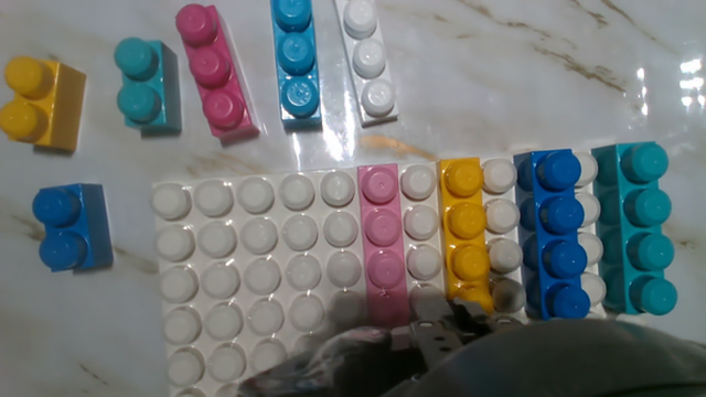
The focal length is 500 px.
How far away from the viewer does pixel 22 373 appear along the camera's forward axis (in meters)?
0.404

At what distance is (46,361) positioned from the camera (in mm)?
406

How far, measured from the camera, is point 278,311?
0.387m

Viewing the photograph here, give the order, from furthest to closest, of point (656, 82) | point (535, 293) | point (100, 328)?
point (656, 82) > point (100, 328) > point (535, 293)

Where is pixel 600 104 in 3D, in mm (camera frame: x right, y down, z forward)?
(208, -85, 434)

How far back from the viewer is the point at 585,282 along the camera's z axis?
0.395 metres

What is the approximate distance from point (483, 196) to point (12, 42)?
403 millimetres

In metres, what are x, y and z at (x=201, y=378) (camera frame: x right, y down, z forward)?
(-0.122, 0.136, 0.386)

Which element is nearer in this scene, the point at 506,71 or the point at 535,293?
the point at 535,293

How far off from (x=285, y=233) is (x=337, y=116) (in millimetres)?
111

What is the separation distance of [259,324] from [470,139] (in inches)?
9.09

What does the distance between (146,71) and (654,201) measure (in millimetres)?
379

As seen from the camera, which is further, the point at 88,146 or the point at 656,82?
the point at 656,82

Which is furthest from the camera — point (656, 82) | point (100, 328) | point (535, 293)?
point (656, 82)

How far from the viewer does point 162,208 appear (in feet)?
1.218

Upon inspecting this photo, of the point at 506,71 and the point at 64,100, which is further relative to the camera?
the point at 506,71

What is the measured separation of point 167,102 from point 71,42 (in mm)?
105

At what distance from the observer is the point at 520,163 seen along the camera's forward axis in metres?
0.394

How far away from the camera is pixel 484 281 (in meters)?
0.392

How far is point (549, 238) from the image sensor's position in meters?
0.372

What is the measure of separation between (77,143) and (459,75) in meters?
0.321

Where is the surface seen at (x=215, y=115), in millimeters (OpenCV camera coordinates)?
(-104, -62, 360)

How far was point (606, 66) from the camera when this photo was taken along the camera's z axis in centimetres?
43.4
